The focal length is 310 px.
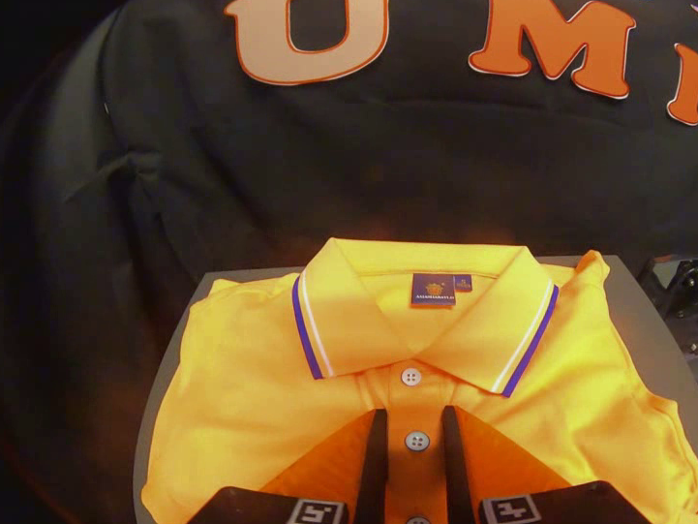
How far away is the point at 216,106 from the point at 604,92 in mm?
799

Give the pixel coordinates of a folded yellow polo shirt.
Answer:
(252,388)

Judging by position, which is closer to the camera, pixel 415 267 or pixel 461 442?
pixel 461 442

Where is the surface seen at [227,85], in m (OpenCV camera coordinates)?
(-0.277, -0.416, 0.500)

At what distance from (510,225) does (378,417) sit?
2.124 ft

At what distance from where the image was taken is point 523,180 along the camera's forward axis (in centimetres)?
56.1

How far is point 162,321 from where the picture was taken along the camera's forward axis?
658 millimetres

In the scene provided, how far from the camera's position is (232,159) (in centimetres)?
63.2

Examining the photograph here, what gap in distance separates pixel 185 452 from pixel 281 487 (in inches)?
4.47

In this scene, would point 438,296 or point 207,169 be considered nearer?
point 438,296

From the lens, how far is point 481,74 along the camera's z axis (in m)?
0.43

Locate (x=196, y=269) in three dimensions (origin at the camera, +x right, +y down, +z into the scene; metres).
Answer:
(-0.421, 0.013, 0.775)

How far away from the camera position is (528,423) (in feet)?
0.39

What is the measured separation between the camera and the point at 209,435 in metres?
0.14

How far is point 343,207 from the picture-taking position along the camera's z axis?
68.3 cm

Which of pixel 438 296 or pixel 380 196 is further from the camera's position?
pixel 380 196

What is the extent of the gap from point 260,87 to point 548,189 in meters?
0.65

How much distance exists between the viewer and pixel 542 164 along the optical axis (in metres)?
0.53
